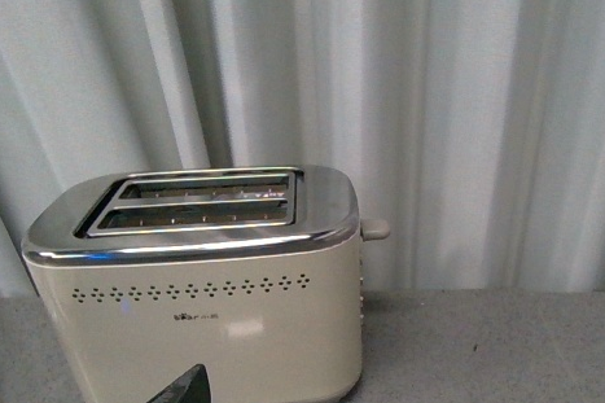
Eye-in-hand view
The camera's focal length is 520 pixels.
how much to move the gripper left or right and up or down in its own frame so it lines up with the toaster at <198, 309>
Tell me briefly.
Shift 13.3 cm left and 14.9 cm down.
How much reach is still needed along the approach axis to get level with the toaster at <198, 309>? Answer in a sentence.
The gripper's remaining advance to be level with the toaster at <198, 309> is 23.3 cm.
